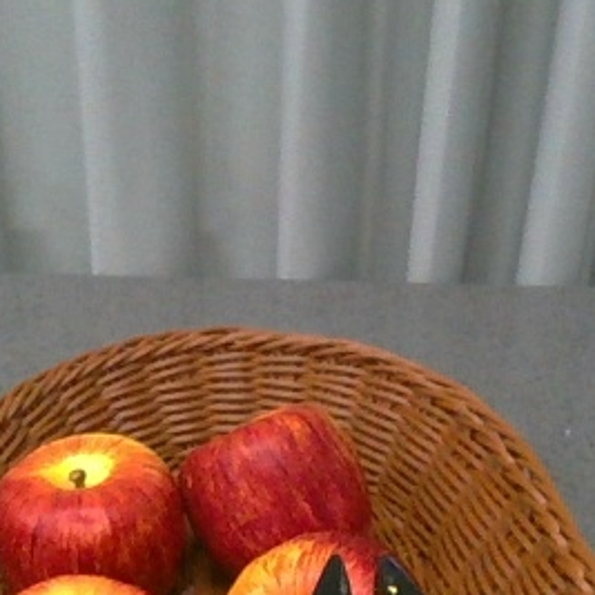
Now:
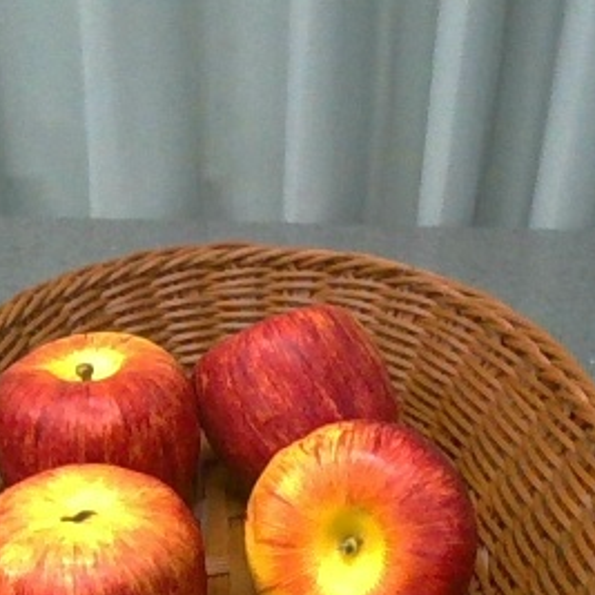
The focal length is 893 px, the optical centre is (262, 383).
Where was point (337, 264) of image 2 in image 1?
[321, 350]
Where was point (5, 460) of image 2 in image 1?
[4, 562]
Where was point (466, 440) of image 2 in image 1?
[438, 527]
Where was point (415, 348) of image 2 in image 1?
[393, 434]
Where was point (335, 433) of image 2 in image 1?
[295, 554]
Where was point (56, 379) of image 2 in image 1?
[51, 488]
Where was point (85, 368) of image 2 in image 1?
[79, 474]
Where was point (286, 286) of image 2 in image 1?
[272, 370]
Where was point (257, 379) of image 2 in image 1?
[237, 485]
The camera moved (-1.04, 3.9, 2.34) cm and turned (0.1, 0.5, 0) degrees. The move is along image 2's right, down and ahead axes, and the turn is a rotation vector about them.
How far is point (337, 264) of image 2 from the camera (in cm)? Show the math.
Same point in image 1: (321, 350)
Lens distortion: small
Corrected for the turn = (321, 350) rotated by (-0.1, -0.5, 0) degrees = (313, 352)
Disparity in y = 352 - 264 = 88 px
Pixels from centre = 352 - 383 = -31 px
Depth = (focal length * move down - pixels from centre * move ahead) / disparity = (893 * 3.9 - (-31) * 2.34) / 88 = (3482.7 - (-72.54)) / 88 = 3555.24 / 88 = 40.4 cm
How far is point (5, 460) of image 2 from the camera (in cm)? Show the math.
Same point in image 1: (4, 562)
Lens distortion: small
Corrected for the turn = (4, 562) rotated by (-0.1, -0.5, 0) degrees = (-5, 564)
Disparity in y = 564 - 460 = 104 px
Pixels from centre = 564 - 383 = 181 px
Depth = (focal length * move down - pixels from centre * move ahead) / disparity = (893 * 3.9 - 181 * 2.34) / 104 = (3482.7 - 423.54) / 104 = 3059.16 / 104 = 29.4 cm
